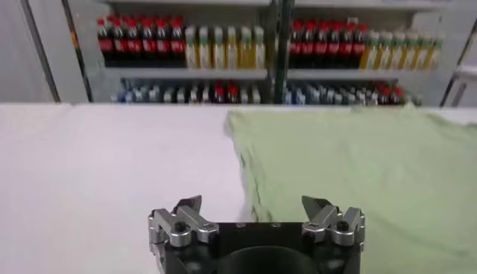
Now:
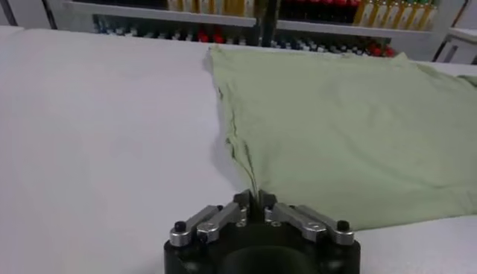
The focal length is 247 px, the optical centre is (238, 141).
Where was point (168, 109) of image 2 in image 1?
[196, 178]
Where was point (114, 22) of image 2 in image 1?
[139, 81]
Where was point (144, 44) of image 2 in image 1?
[171, 112]
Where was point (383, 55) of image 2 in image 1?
[392, 97]
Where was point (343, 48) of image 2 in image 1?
[353, 90]
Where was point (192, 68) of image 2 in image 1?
[215, 134]
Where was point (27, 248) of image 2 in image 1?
out of view
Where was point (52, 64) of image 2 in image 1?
[96, 139]
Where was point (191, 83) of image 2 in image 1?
[215, 149]
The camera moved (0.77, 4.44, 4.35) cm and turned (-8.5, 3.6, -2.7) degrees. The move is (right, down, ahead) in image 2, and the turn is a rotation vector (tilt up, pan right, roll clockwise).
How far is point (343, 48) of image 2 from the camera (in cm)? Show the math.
Same point in image 1: (353, 90)
Lens distortion: small
Corrected for the turn = (353, 90) rotated by (8.5, -3.6, 2.7) degrees = (342, 58)
Shift in y = 58 - 48 = 10 px
Pixels from centre = 58 - 141 = -83 px
Depth = (focal length * move down - pixels from centre * move ahead) / shift = (247 * 4.44 - (-83) * 4.35) / 10 = (1096.68 - (-361.05)) / 10 = 1457.73 / 10 = 145.8 cm
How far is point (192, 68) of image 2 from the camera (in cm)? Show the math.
Same point in image 1: (215, 134)
Lens distortion: small
Corrected for the turn = (215, 134) rotated by (8.5, -3.6, 2.7) degrees = (200, 95)
Shift in y = 95 - 68 = 27 px
Pixels from centre = 95 - 141 = -46 px
Depth = (focal length * move down - pixels from centre * move ahead) / shift = (247 * 4.44 - (-46) * 4.35) / 27 = (1096.68 - (-200.1)) / 27 = 1296.78 / 27 = 48.0 cm
